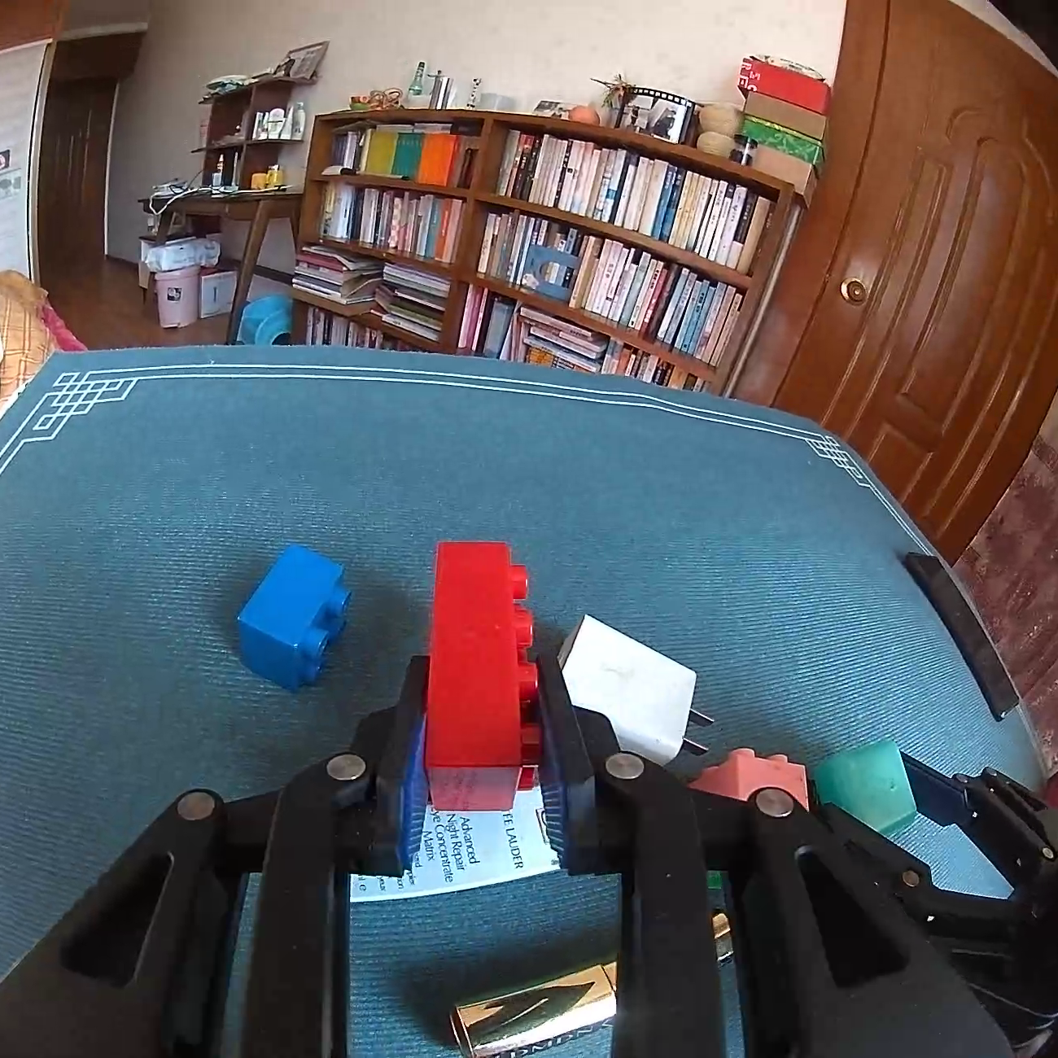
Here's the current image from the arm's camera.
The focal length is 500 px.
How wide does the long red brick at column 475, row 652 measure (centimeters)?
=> Close to 2.3 cm.
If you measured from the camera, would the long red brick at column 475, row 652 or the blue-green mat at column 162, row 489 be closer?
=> The long red brick is nearer the lens.
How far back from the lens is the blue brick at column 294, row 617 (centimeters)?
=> Around 12.8 cm.
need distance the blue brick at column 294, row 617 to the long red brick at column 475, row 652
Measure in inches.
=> It comes to 2.1 in.
